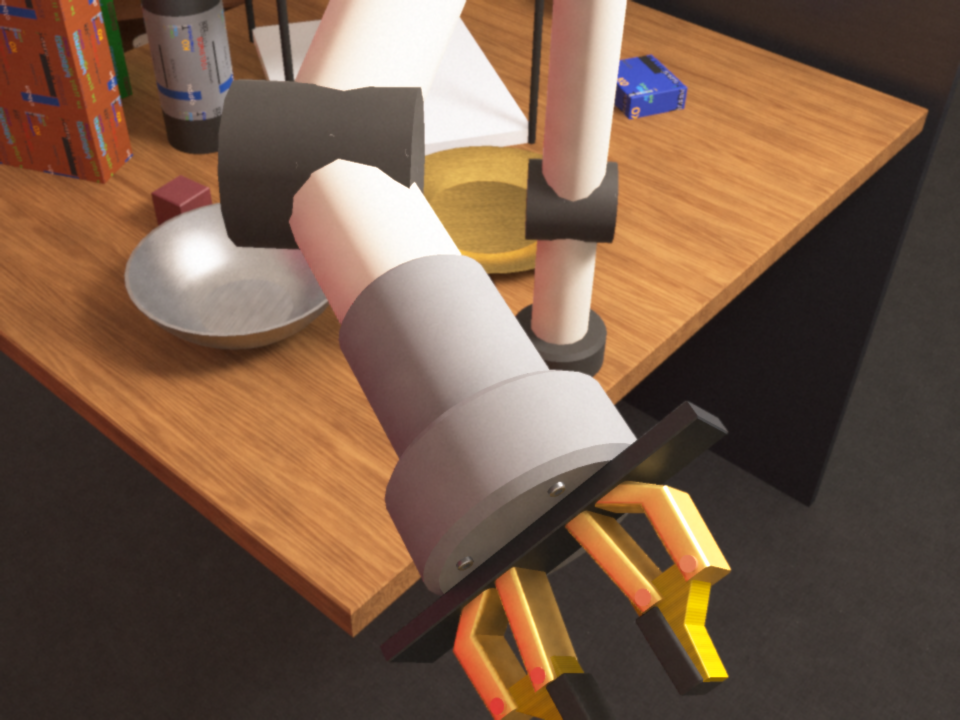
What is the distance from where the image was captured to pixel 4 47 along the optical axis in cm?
102.2

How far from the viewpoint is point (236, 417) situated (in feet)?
2.84

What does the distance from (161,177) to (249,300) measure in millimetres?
230

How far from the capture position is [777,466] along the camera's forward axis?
172.1 cm

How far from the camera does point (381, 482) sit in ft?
2.69

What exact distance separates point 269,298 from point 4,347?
0.747 ft

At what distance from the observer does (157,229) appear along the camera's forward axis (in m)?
0.96

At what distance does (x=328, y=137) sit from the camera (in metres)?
0.37

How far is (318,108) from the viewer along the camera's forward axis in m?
0.37

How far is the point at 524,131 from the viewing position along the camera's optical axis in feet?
3.81

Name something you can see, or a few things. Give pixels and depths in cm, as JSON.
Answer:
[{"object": "cube", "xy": [179, 198], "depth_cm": 101.8}]

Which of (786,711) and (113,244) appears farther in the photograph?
(786,711)

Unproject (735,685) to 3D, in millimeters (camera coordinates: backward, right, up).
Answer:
(-1489, 343, -437)

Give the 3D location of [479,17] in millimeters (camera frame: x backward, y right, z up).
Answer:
(-1390, -1, 430)

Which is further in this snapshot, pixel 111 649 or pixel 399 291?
pixel 111 649

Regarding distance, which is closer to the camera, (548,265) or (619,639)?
(548,265)

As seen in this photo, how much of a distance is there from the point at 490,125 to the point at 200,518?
833 mm

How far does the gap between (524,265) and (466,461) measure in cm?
70.7
